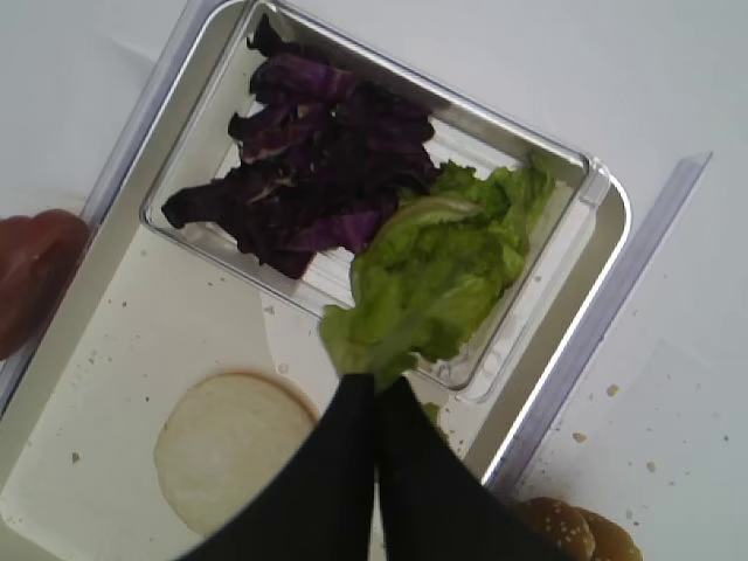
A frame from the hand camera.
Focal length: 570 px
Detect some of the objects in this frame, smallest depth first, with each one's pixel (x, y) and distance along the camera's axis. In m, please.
1. seeded brown bun: [561, 523], 0.265 m
2. red tomato: [39, 255], 0.297 m
3. clear plastic container: [468, 132], 0.320 m
4. white bread bun: [228, 436], 0.328 m
5. white tray: [144, 318], 0.344 m

